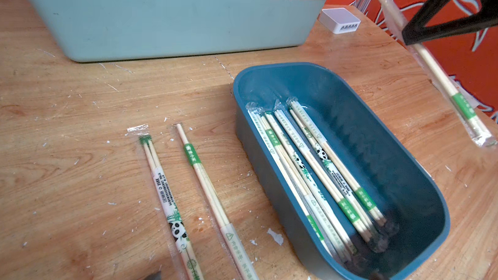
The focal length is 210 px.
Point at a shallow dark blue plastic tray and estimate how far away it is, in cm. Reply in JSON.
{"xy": [386, 169], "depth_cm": 25.7}
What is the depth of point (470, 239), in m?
0.276
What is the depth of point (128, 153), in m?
0.220
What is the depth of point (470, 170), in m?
0.357
